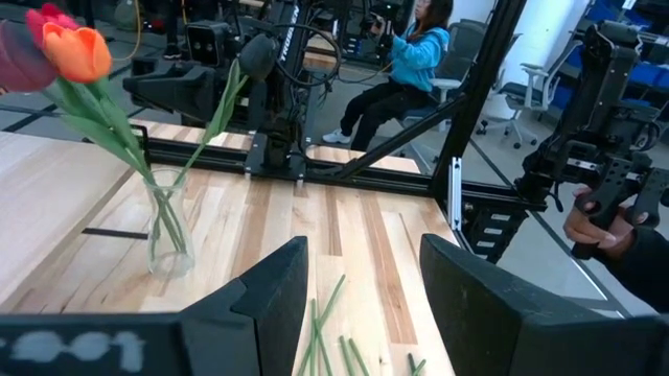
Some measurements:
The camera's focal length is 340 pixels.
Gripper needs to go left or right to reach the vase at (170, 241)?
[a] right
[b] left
[b] left
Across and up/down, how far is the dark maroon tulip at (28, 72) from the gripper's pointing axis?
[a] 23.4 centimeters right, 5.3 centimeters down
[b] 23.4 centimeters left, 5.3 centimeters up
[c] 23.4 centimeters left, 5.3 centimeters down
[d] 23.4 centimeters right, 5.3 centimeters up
[b] 23.4 centimeters left, 5.3 centimeters up
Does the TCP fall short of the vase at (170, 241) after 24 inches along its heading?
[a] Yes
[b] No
[b] No
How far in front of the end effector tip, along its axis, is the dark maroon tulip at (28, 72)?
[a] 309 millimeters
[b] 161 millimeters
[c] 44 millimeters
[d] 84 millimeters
[b] 161 millimeters
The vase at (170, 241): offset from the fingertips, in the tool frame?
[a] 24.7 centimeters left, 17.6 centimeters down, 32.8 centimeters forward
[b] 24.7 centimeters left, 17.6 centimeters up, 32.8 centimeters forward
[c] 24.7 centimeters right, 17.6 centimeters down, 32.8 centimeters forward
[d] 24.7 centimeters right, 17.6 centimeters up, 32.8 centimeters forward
[a] 24.7 centimeters left, 17.6 centimeters down, 32.8 centimeters forward
